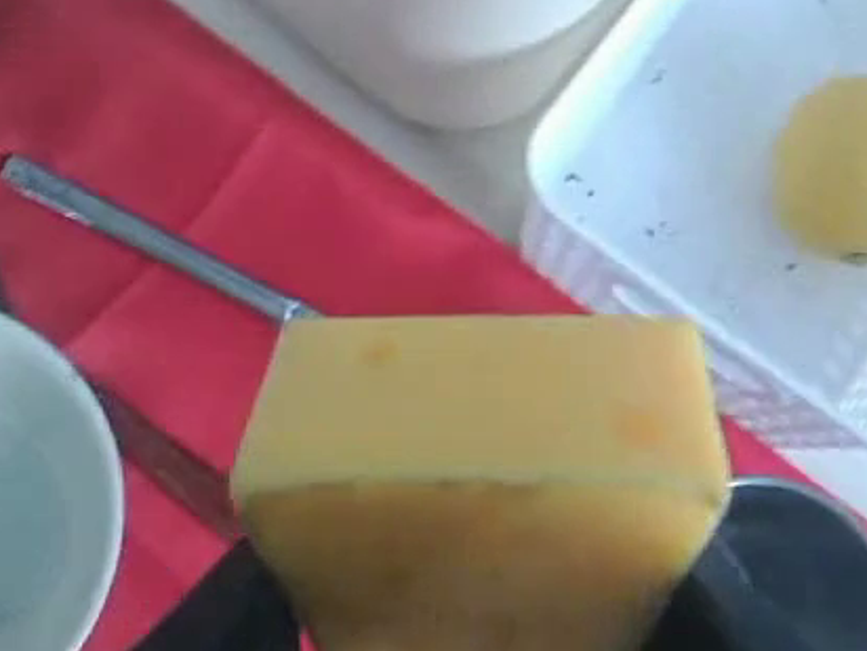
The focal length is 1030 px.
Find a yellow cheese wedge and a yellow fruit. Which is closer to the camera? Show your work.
Yellow cheese wedge: pixel (480, 500), depth ≈ 9.7 cm
Yellow fruit: pixel (863, 148), depth ≈ 34.0 cm
Comparison: 9.7 < 34.0
Answer: yellow cheese wedge
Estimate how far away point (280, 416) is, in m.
0.105
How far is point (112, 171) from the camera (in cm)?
36.3
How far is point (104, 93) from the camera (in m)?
0.366
